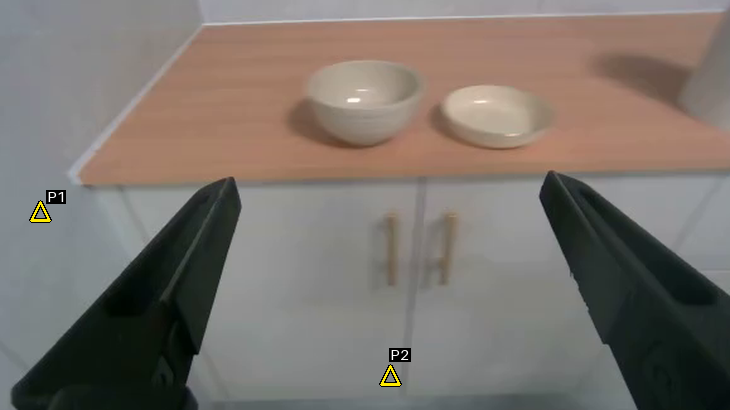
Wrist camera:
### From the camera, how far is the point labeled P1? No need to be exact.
It's about 0.45 m away.

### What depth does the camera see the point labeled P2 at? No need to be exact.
Estimated at 0.89 m.

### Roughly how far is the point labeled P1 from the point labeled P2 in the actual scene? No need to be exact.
0.71 m

